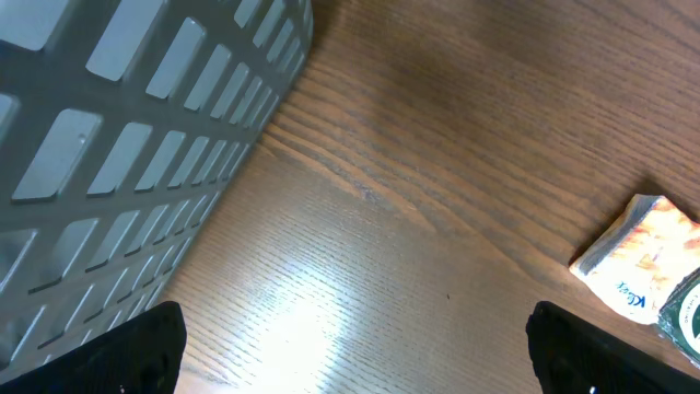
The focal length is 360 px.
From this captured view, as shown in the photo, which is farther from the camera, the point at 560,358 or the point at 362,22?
the point at 362,22

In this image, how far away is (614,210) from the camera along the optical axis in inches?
10.23

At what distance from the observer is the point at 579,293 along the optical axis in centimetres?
26.3

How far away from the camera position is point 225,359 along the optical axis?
286 millimetres

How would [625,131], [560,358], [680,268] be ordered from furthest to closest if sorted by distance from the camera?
1. [625,131]
2. [680,268]
3. [560,358]

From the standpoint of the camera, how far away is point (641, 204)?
0.242 meters

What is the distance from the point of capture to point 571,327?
7.5 cm

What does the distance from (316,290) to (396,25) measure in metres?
0.213

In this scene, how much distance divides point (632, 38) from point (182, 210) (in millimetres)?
334

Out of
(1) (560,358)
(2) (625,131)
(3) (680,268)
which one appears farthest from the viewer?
(2) (625,131)

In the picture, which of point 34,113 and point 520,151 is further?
point 520,151

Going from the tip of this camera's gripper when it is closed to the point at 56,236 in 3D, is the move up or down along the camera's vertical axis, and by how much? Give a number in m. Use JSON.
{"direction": "up", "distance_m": 0.020}

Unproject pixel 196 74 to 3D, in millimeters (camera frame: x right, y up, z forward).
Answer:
(-62, 49, 139)

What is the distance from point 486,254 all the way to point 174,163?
0.219 meters

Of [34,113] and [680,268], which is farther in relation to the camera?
[680,268]

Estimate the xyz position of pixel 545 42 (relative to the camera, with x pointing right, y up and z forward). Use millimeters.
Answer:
(143, 116, 261)

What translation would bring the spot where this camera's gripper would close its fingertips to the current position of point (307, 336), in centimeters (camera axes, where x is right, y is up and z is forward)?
(-3.5, -7.6, 18.5)

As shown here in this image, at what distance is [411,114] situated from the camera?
0.270m

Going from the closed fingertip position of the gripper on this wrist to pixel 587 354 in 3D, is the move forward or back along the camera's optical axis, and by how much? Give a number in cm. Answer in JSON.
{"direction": "back", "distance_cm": 2.6}

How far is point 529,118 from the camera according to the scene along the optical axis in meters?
0.263

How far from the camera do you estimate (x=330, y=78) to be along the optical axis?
0.274m

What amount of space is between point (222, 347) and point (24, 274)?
0.642 feet

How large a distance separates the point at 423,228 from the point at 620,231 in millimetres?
134

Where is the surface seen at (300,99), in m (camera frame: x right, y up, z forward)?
(-0.041, 0.077, 0.276)

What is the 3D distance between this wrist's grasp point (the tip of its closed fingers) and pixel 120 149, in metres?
0.099

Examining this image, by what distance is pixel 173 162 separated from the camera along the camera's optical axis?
0.166 m
